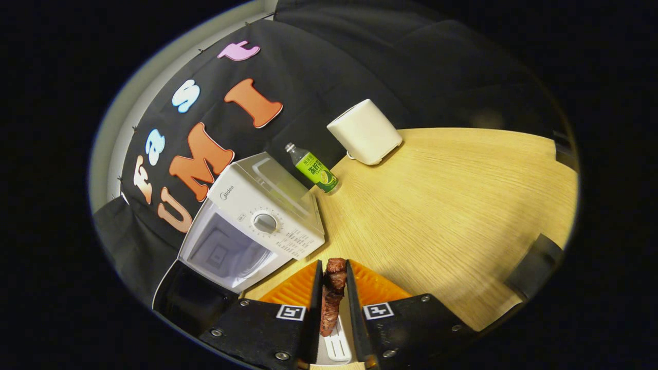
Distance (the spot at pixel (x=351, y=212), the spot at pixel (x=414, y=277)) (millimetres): 205
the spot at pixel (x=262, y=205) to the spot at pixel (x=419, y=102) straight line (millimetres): 796
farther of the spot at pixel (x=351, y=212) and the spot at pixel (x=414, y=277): spot at pixel (x=351, y=212)
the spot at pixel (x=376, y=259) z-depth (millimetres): 194
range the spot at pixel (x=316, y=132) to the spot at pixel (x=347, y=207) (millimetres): 469
